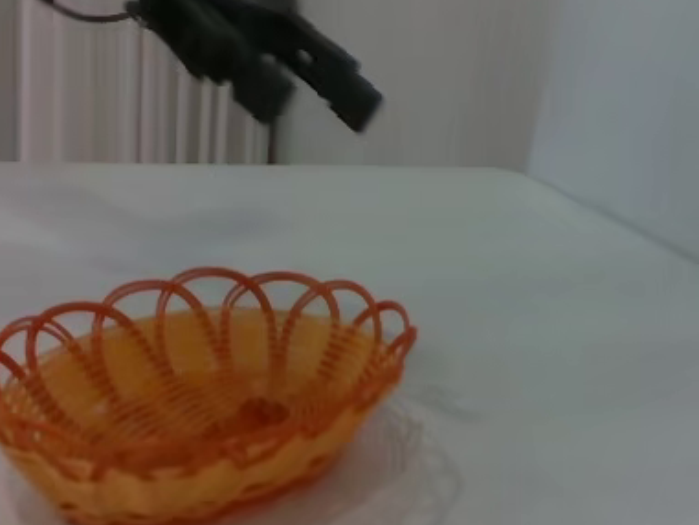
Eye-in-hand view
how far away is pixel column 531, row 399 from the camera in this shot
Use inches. 19.3 in.
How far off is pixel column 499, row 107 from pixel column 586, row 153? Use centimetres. 42.9 cm.
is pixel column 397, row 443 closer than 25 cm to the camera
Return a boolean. False
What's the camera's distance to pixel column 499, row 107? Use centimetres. 125.7 cm.
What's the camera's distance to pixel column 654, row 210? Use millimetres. 763 mm.
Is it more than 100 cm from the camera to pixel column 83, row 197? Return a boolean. False
